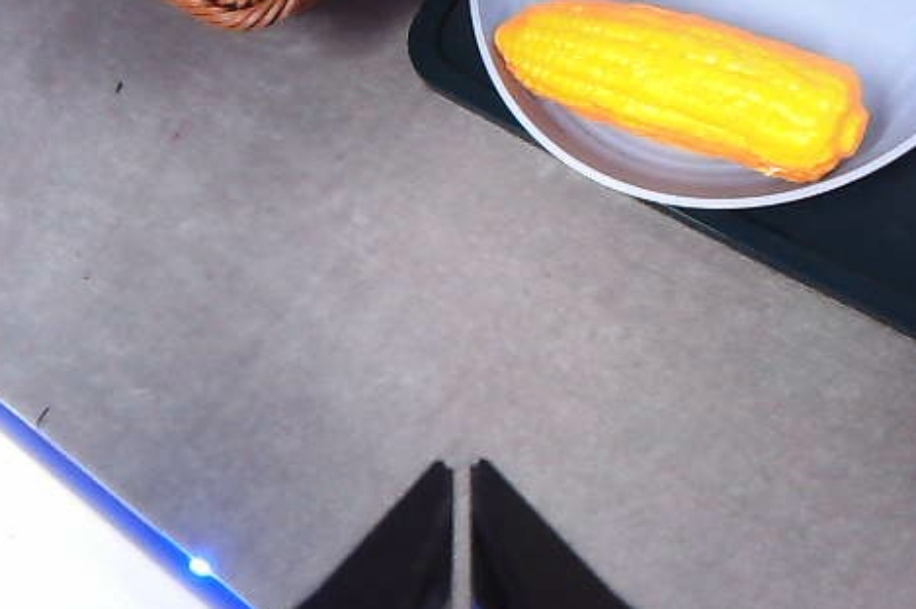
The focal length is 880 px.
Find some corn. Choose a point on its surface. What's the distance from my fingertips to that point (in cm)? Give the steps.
Where the fingertips would meet: pixel (464, 485), depth ≈ 12.3 cm
Corn: pixel (676, 88), depth ≈ 30.6 cm
Ahead = object depth − fingertip depth = 30.6 − 12.3 = 18.3 cm
Right of the fingertips ≈ 7.5 cm
Down from the fingertips ≈ -9.4 cm
Straight-line distance = √(ahead² + right² + down²) = √(18.3² + 7.5² + (-9.4)²) = 21.9 cm
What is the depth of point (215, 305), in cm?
38.4
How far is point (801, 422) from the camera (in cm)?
31.3
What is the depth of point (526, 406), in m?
0.339
